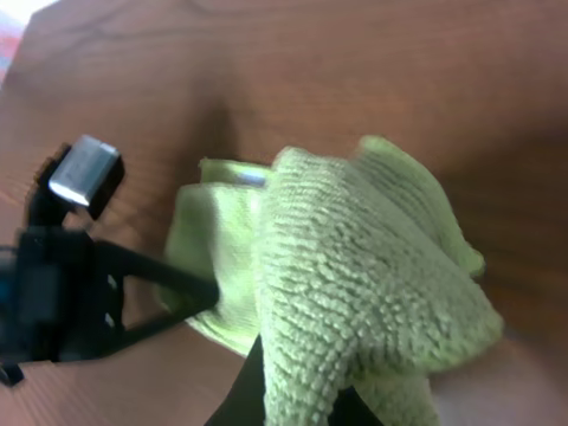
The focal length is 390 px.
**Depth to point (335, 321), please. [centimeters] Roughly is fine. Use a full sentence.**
Point (335, 321) has a depth from the camera of 8 cm.

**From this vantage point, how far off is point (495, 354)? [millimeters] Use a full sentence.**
The range from the camera to point (495, 354) is 160 mm.

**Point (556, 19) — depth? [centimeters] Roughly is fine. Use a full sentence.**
The distance between the lens and point (556, 19) is 18 cm.

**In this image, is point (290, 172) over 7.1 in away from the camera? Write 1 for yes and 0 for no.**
0

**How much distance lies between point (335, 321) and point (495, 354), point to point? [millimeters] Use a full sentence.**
The actual distance between point (335, 321) and point (495, 354) is close to 118 mm.

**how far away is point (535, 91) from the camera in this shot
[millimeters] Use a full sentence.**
In camera coordinates, point (535, 91) has a depth of 178 mm.

